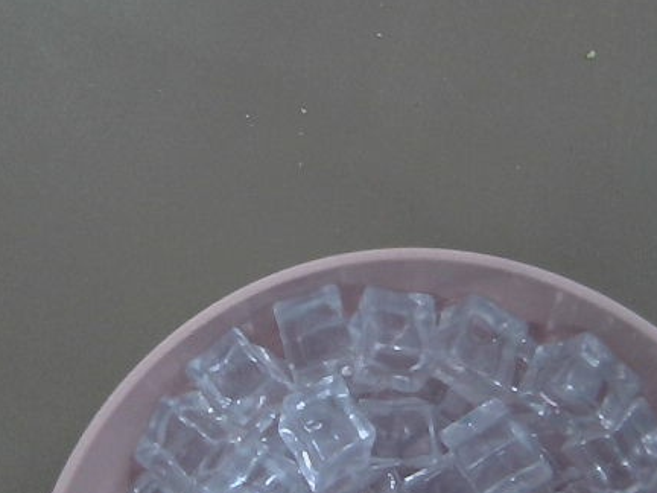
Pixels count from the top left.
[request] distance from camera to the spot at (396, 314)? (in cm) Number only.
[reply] 21.2
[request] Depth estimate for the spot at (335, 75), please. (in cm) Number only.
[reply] 31.6
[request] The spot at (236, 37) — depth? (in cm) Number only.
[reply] 32.4
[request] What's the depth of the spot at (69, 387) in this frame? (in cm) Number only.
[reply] 28.7
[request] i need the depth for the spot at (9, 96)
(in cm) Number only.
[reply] 32.3
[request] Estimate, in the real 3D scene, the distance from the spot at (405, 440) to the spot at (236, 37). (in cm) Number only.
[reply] 19.9
